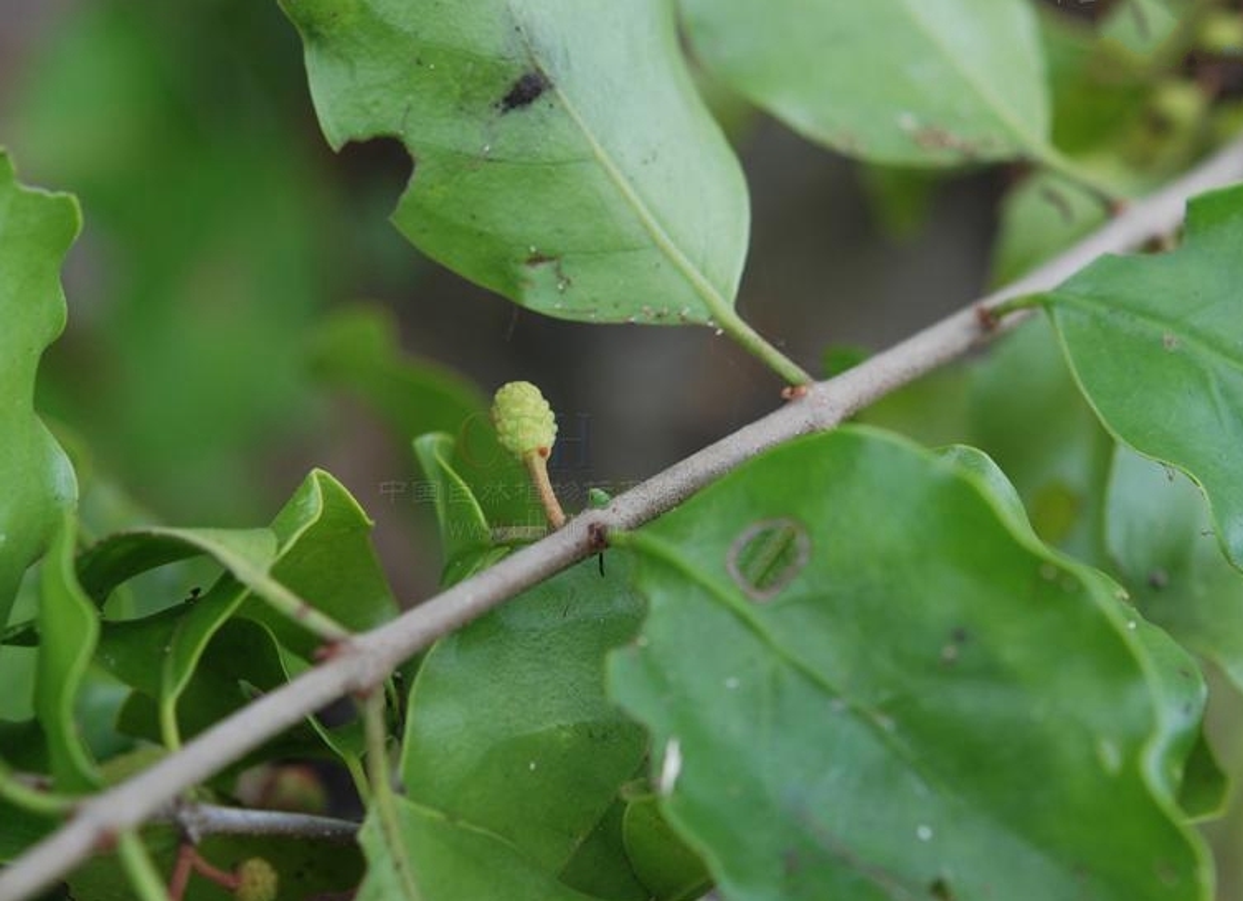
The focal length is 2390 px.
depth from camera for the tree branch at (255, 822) 0.239 meters.
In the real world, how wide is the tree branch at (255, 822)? 0.002 meters.
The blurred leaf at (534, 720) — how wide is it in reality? 0.024 meters.
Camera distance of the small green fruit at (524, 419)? 0.249 meters.
